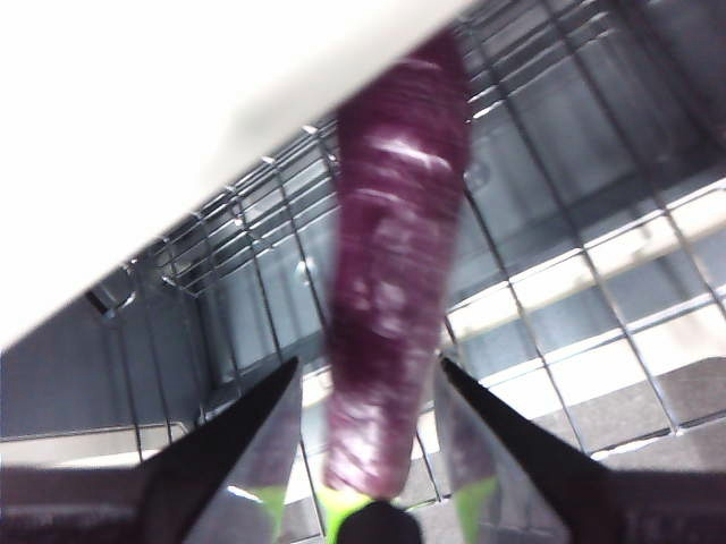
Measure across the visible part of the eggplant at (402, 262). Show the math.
Physical span ≈ 3.2 cm
Endpoints: (335, 259), (450, 265)
Apparent span = √((450 − 335)² + (265 − 259)²) = 115 px
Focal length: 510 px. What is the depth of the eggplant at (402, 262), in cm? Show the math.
Distance = focal length × physical span / apparent span = 510 × 3.2 / 115 = 14.2 cm
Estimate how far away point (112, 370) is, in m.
0.239
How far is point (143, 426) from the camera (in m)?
0.237
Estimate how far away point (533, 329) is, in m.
0.192
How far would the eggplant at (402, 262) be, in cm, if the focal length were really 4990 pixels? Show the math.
Distance = focal length × physical span / apparent span = 4990 × 3.2 / 115 = 138.9 cm
